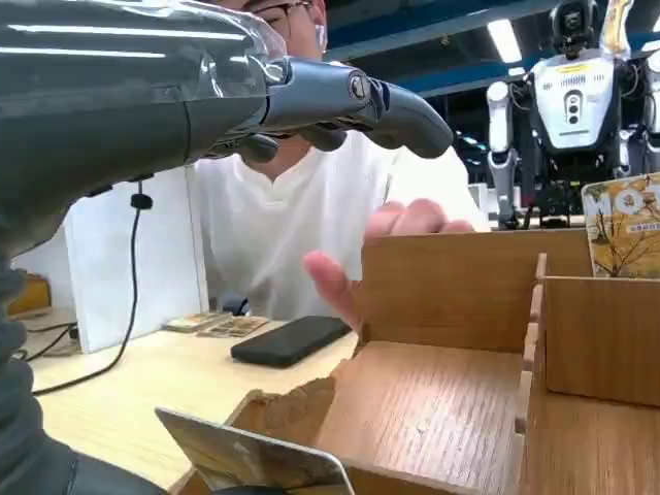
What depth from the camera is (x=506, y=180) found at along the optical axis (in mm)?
1920

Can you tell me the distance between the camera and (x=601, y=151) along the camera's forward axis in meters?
1.740

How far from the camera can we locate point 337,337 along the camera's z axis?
0.531m

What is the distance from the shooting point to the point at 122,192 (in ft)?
1.942

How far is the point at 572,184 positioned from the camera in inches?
72.89
